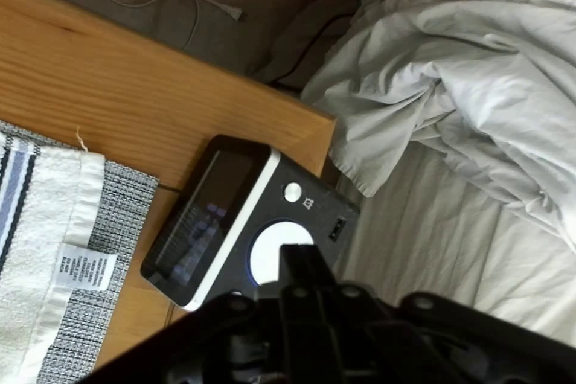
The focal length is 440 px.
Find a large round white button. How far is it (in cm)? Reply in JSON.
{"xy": [284, 232], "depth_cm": 22.8}
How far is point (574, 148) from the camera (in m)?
0.389
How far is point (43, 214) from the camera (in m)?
0.247
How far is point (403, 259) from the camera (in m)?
0.539
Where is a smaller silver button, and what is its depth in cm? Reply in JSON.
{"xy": [293, 190], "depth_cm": 22.9}
